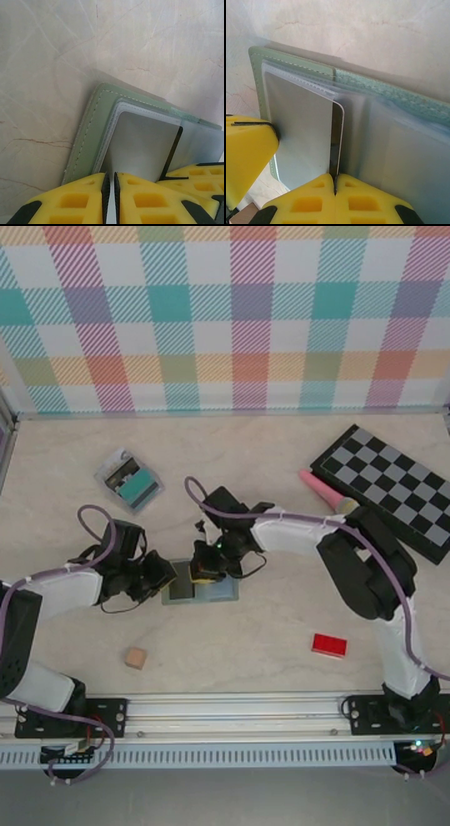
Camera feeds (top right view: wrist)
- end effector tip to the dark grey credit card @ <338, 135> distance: 2.8cm
